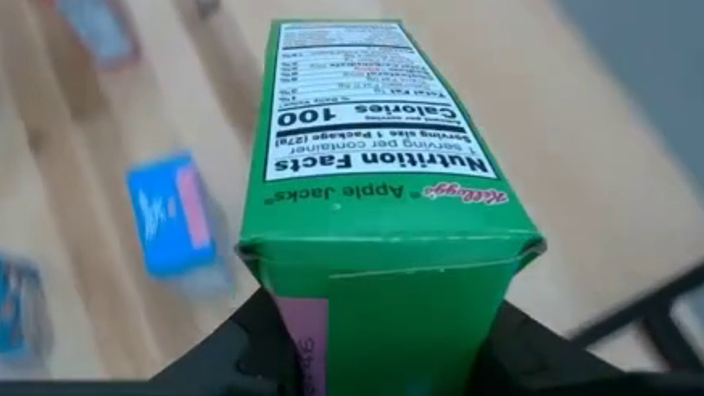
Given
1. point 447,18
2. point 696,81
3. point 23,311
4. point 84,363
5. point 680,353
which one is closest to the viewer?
point 23,311

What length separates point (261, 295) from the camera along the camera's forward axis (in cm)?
8.2

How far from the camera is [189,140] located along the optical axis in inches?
18.44

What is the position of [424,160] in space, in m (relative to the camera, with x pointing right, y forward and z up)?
(0.011, 0.081, 0.006)

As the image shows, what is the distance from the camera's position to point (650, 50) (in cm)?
153.9

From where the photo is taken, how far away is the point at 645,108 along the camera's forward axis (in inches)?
58.40

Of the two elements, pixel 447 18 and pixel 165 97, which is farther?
pixel 447 18

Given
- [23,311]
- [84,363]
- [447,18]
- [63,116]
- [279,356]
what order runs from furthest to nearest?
[447,18] → [63,116] → [84,363] → [23,311] → [279,356]

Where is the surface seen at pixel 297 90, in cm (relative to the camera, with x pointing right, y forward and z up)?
(-1.1, 10.2, 2.1)

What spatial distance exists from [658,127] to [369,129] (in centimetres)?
161.3

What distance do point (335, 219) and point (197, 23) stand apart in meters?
0.496

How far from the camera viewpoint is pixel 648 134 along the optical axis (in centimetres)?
50.1

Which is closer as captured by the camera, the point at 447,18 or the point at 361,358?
the point at 361,358

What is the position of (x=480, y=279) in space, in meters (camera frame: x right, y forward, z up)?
(0.016, 0.069, -0.010)

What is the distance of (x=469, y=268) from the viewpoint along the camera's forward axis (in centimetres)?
6.8

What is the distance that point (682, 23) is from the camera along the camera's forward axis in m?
1.574

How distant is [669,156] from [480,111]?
174mm

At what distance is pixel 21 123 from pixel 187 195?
25.6 cm

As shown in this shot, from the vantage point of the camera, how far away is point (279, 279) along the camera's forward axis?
6.8cm

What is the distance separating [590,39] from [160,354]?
1520 mm

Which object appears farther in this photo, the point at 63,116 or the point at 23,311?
the point at 63,116

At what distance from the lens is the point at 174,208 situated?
324mm
